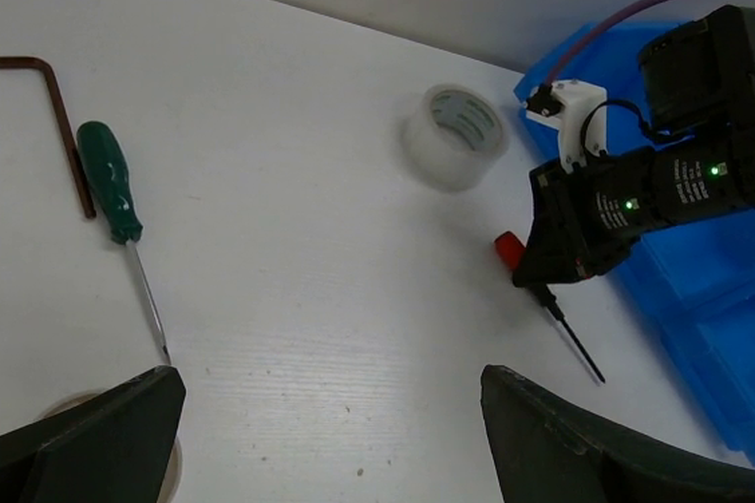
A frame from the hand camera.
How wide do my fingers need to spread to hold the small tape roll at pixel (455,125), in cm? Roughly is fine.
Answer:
9 cm.
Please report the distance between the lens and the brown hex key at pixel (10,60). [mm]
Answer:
411 mm.
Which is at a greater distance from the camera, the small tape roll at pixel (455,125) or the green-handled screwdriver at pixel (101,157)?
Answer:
The small tape roll.
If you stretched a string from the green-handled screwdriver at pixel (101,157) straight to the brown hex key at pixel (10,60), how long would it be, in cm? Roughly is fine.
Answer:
13 cm.
